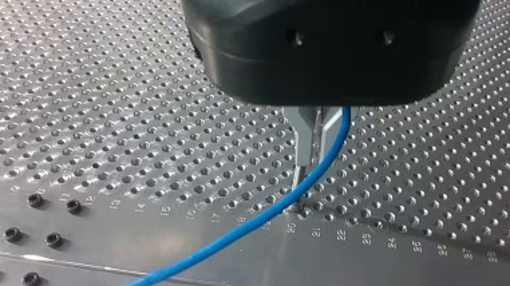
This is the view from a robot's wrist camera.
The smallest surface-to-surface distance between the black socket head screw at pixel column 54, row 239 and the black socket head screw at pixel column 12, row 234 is 2.0 centimeters.
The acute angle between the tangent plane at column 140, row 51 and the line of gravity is 90°.
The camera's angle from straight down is 44°.
